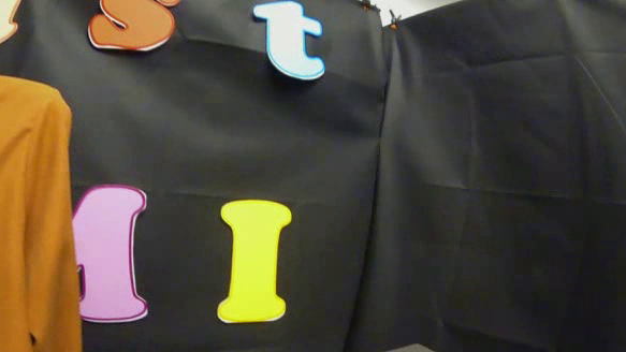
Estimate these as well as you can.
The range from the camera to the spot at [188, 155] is 0.70 meters.
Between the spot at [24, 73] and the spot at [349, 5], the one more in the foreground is the spot at [24, 73].
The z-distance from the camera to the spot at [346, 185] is 0.93 meters.
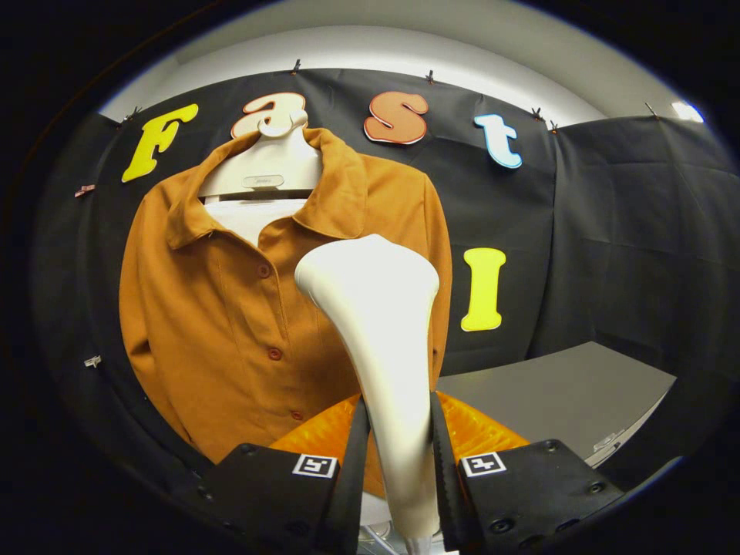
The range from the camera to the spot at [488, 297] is 0.80 meters.
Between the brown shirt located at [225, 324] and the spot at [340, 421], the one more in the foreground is the spot at [340, 421].
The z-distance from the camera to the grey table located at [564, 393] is 0.29 meters.
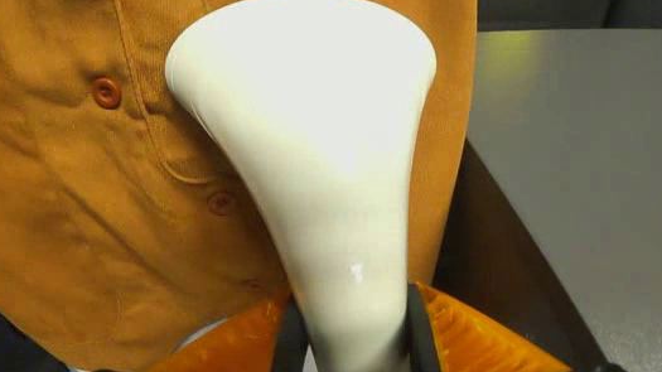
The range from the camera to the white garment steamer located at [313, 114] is 0.13 meters.
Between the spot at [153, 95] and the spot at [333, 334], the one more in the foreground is the spot at [333, 334].
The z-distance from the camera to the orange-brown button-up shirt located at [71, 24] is 0.13 meters.
